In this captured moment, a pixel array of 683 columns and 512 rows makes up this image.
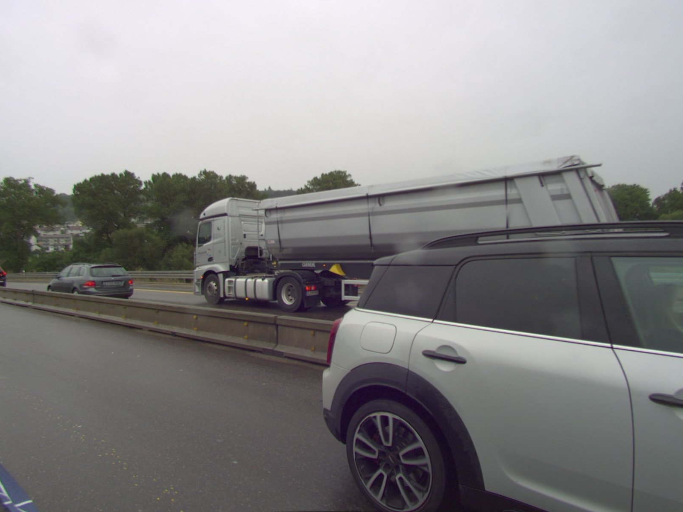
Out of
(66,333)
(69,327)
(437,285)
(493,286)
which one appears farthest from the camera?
(69,327)

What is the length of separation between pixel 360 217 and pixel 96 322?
7095 millimetres

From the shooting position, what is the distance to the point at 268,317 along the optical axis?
12.5m

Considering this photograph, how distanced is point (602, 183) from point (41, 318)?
13.6 meters

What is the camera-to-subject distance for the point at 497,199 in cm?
872

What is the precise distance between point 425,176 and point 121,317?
24.6ft

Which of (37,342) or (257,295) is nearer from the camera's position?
(37,342)

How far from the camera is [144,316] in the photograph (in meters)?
9.14

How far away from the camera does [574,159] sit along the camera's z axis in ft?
25.1

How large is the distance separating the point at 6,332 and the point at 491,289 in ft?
35.4

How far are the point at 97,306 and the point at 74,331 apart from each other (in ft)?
5.94

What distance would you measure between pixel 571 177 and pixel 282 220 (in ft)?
24.1

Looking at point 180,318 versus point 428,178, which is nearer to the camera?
point 180,318

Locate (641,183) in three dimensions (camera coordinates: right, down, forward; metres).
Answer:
(4.90, -1.16, 7.13)

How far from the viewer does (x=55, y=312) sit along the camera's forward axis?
1232cm

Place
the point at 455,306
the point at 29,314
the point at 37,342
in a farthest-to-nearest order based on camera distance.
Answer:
the point at 29,314 → the point at 37,342 → the point at 455,306

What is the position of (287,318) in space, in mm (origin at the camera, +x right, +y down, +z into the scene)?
(-1549, 1726, 12076)

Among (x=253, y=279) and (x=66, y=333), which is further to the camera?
(x=253, y=279)

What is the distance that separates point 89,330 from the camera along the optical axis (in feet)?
30.2

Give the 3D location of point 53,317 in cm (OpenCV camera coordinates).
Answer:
(-817, 169, 1179)

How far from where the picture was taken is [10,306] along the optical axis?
50.4 feet

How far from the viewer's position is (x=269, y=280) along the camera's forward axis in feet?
41.3

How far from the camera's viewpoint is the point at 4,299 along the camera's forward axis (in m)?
16.3
